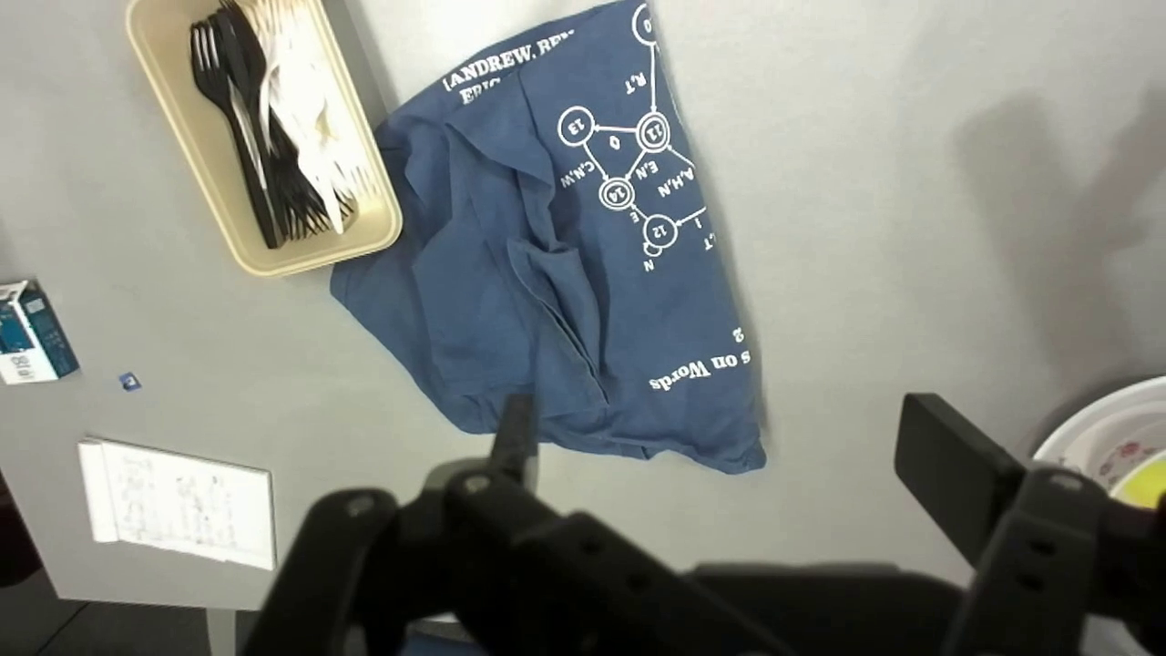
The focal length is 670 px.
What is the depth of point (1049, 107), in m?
0.471
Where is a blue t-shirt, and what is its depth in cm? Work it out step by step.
Location: (566, 264)
Endpoints: (463, 62), (585, 452)
Span in pixels = √((585 - 463)² + (452 - 62)²) = 409 px
True span ≈ 35.5 cm
Distance = focal length · true span / span in pixels = 670 · 35.5 / 409 = 58.2 cm
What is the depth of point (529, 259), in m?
0.553
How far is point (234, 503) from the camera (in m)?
0.728
